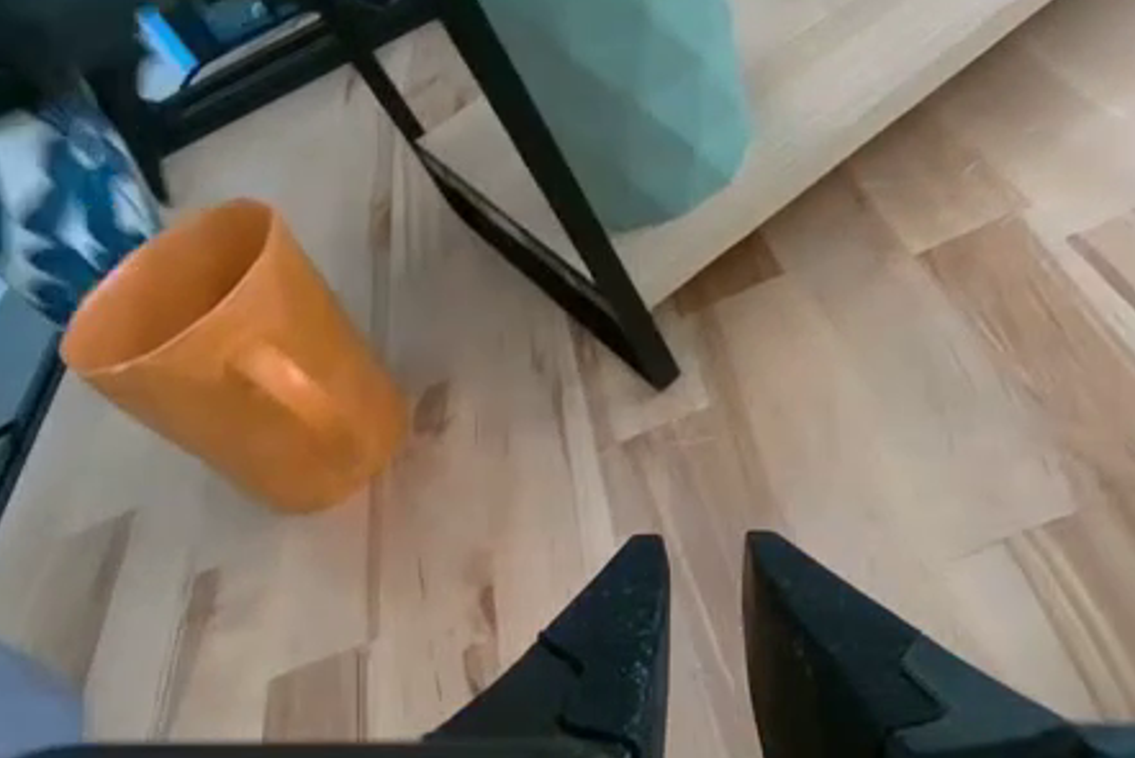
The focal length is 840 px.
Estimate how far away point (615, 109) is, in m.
0.255
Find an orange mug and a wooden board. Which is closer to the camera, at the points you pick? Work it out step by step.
Orange mug: at (214, 343), depth ≈ 26.3 cm
Wooden board: at (858, 34), depth ≈ 32.5 cm
Depths: 26.3 < 32.5
Closer: orange mug
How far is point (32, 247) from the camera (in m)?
0.375
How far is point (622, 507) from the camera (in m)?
0.281
